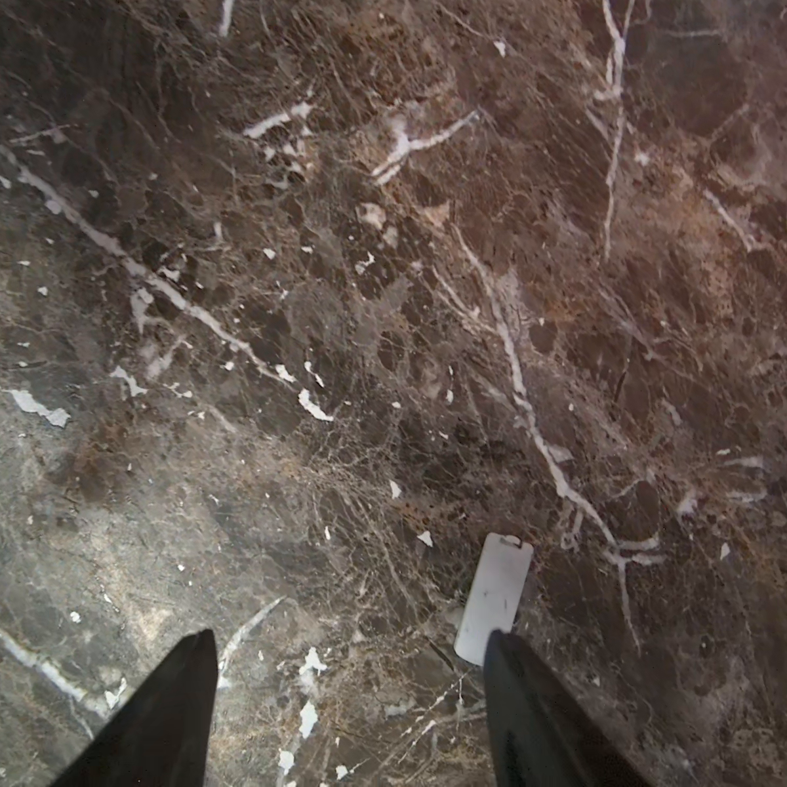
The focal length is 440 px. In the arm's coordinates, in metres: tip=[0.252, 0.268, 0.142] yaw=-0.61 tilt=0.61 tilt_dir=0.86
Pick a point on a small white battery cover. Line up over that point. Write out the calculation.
Small white battery cover: pixel (495, 595)
Going straight down, the gripper lands at: (325, 552)
Gap right in the picture ≈ 0.083 m
Gap up in the picture ≈ -0.020 m
Picture right, in the arm's axes = (cos(yaw), sin(yaw)) = (cos(-0.61), sin(-0.61)) = (0.820, -0.573)
Picture up, in the arm's axes = (-sin(yaw), cos(yaw)) = (0.573, 0.820)
Move = gap right · picture right + gap up · picture up = 0.083 · (0.820, -0.573) + (-0.020) · (0.573, 0.820) = (0.057, -0.064) m
Goal = tip + move = (0.252, 0.268) + (0.057, -0.064) = (0.309, 0.204) m
Distance to move = √(0.057² + (-0.064)²) = 0.086 m
Lined up to begin with (within 0.02 m)? 0.086 ≥ 0.02, so no
